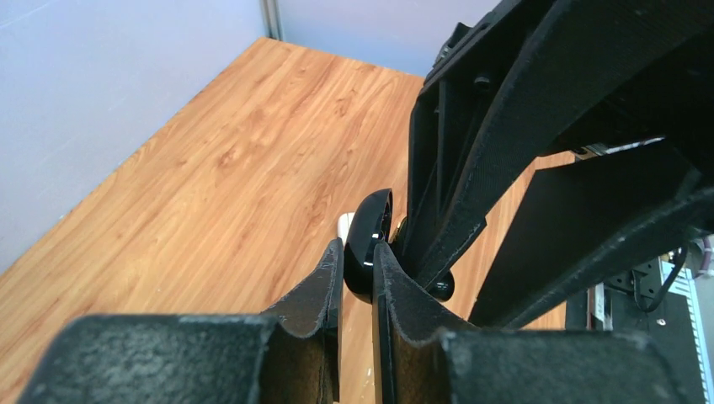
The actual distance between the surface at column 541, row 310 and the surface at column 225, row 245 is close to 46.9 cm.
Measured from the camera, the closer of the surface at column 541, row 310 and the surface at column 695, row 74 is the surface at column 695, row 74.
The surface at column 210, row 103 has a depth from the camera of 69.1 cm.
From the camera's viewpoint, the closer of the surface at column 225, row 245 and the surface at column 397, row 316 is the surface at column 397, row 316.
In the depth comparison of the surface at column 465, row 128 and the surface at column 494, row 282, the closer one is the surface at column 465, row 128.
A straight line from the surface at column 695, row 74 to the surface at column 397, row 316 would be 8.7 cm long.
